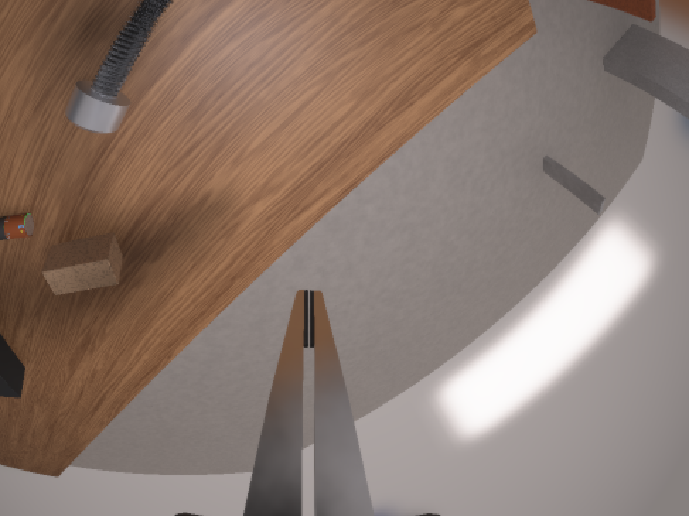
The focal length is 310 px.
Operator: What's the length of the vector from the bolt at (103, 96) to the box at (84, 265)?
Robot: 12.0 centimeters.
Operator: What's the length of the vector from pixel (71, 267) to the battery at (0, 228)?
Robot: 7.3 centimeters.
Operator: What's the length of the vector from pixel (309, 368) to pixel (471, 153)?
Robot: 190.7 centimeters.
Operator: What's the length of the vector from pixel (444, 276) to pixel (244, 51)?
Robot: 223.4 centimeters.
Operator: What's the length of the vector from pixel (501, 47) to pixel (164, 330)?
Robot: 46.0 centimeters.
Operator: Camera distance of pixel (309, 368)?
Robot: 230.3 centimeters.
